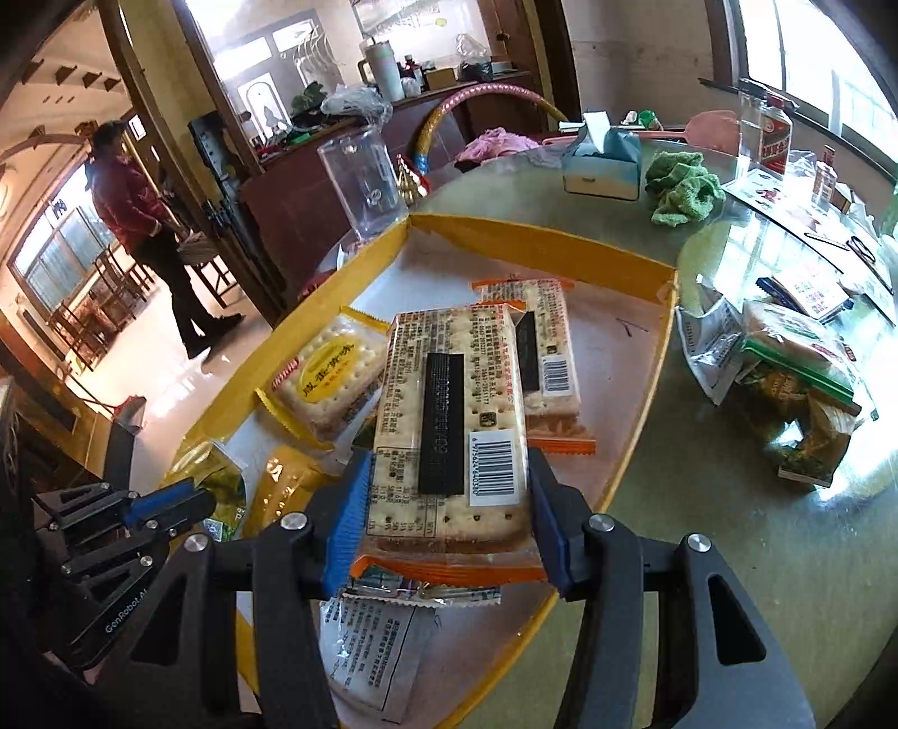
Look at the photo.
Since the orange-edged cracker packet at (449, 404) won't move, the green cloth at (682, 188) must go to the left in the image to meet it.
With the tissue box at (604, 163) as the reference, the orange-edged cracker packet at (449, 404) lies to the left in the picture.
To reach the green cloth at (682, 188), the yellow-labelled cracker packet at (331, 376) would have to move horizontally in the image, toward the right.
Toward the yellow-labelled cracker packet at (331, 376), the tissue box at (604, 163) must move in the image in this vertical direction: down.
